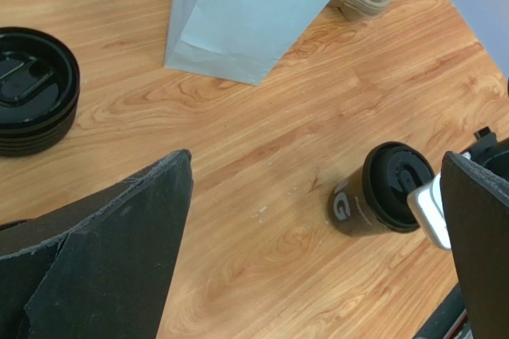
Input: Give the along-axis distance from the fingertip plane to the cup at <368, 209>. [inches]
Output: About 5.0 inches, forward only.
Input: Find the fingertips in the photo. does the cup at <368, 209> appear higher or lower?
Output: In the photo, the cup at <368, 209> appears lower than the fingertips.
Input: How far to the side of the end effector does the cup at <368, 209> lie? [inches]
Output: 1.9 inches to the right, more or less.
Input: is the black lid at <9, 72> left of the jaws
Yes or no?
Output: yes
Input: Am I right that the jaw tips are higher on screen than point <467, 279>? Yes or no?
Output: Yes.
